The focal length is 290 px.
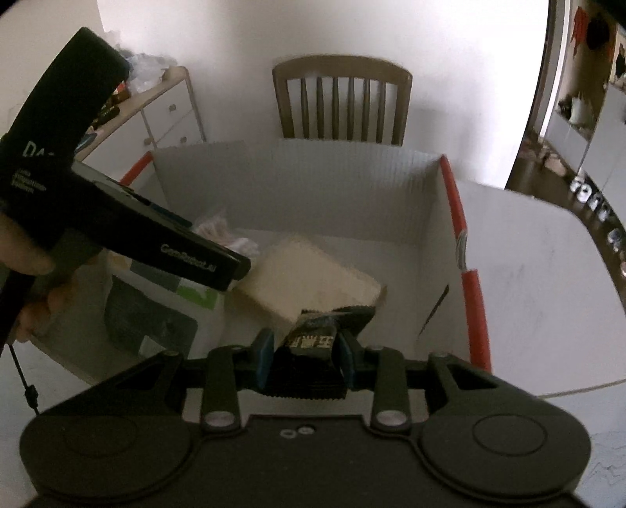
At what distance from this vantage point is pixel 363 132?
93.8cm

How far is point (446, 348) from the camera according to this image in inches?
5.84

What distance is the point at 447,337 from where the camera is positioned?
15.1 cm

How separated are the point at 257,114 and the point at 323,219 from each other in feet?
2.963

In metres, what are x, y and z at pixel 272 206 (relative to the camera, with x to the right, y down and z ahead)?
(-0.034, -0.058, 0.277)

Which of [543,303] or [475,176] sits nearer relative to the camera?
[543,303]

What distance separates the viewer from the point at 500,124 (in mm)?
817

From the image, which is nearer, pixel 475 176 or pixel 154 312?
pixel 154 312

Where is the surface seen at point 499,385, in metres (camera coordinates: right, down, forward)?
(0.054, 0.033, 0.064)

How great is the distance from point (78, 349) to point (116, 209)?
15.4cm

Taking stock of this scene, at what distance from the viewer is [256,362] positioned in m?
0.094

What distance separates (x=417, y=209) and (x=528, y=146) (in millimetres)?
2616

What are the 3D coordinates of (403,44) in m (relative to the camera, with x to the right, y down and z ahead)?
(0.307, -0.713, 0.693)

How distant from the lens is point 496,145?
2.921 ft

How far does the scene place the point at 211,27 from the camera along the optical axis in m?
0.703

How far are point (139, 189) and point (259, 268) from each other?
0.144 meters

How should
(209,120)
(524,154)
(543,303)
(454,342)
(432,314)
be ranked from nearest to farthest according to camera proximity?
(454,342), (432,314), (543,303), (209,120), (524,154)

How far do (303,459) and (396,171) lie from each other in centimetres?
22.0

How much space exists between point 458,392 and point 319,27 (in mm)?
1015

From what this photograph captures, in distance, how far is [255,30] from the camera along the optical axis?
2.346 feet

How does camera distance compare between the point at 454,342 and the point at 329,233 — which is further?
the point at 329,233

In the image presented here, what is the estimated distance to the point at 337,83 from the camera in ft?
2.747

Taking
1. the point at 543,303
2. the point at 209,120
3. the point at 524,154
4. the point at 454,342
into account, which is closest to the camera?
the point at 454,342
